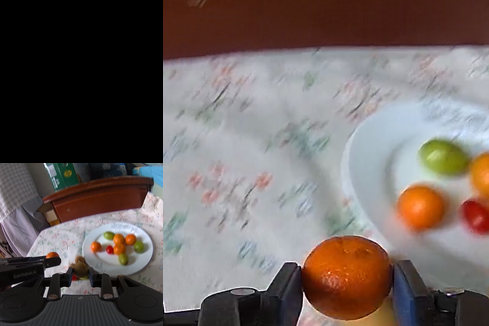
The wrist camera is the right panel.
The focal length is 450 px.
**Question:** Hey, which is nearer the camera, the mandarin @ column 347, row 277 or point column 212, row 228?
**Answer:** The mandarin @ column 347, row 277 is in front.

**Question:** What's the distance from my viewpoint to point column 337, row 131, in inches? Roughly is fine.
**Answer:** It's about 13 in away.

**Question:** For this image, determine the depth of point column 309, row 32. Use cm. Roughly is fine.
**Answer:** 39 cm from the camera.

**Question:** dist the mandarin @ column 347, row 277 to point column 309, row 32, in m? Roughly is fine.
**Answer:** I get 0.29 m.

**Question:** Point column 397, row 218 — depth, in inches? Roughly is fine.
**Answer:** Maybe 11 in.

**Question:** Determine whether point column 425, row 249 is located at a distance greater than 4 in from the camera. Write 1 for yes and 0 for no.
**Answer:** 1

